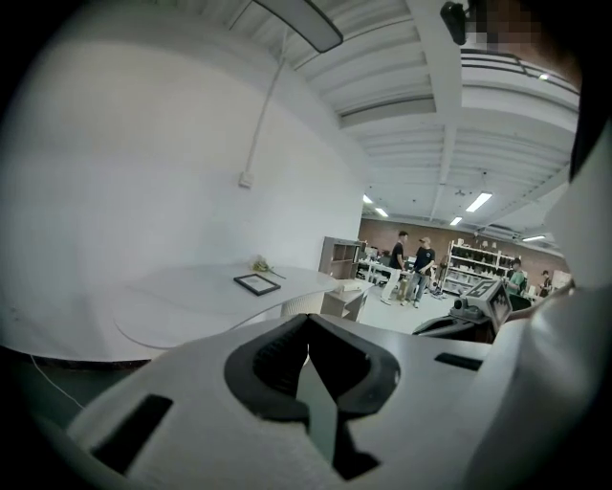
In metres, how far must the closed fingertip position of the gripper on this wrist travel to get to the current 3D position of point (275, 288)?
0.653

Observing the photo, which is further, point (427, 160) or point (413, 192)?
point (413, 192)

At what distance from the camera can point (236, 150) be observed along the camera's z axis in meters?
0.796

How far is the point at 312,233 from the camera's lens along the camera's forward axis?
1527 millimetres

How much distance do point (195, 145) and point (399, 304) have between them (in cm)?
437.1

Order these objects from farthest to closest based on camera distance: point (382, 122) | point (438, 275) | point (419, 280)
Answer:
1. point (438, 275)
2. point (419, 280)
3. point (382, 122)

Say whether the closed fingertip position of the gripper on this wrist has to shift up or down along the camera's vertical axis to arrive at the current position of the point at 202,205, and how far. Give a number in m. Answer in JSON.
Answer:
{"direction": "up", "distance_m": 0.280}

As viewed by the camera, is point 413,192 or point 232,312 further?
point 413,192

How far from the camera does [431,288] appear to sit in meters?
4.529

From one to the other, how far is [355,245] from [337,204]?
2.290 ft

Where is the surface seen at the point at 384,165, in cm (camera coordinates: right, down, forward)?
(153.6, -155.9, 245.6)

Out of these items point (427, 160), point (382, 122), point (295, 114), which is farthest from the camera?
point (427, 160)

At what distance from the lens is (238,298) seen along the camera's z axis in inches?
22.01

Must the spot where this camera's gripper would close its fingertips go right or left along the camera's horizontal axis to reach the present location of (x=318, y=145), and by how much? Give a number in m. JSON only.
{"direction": "right", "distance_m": 0.113}

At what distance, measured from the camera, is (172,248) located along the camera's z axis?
25.20 inches

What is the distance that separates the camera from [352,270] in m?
2.175

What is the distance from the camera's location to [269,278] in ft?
2.777

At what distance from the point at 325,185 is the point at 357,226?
3.644 ft

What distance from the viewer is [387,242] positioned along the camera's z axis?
516.8cm

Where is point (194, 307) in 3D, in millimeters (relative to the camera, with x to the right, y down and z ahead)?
(-402, 229, 412)

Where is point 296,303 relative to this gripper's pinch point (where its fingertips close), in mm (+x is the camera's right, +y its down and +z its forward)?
(-77, 346, 799)

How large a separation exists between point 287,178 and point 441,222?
240.37 inches

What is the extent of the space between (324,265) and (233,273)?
3.694ft

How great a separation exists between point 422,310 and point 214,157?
4509 mm

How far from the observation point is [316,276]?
1063mm

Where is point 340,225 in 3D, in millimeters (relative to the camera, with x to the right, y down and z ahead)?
(463, -251, 1953)

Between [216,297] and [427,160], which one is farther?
[427,160]
